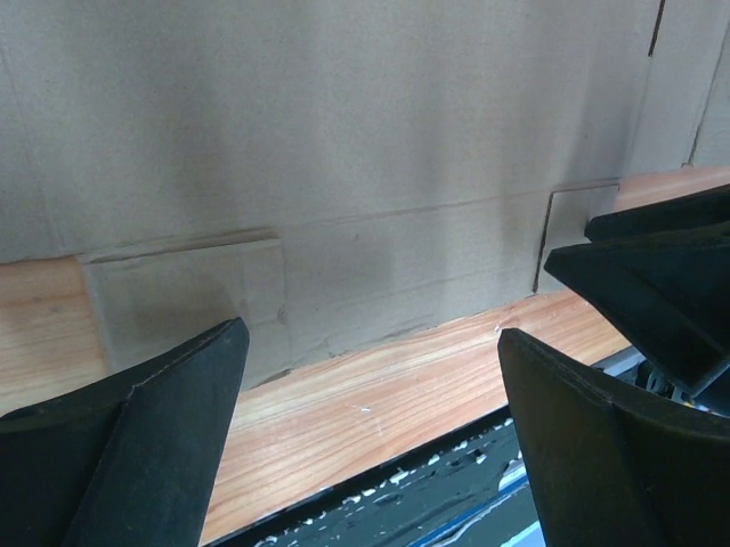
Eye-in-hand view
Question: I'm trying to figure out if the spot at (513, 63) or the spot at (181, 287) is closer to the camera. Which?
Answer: the spot at (181, 287)

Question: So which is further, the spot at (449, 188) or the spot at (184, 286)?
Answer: the spot at (449, 188)

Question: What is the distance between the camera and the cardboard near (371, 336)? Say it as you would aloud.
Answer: nineteen centimetres

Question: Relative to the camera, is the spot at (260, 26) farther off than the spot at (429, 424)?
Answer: nope

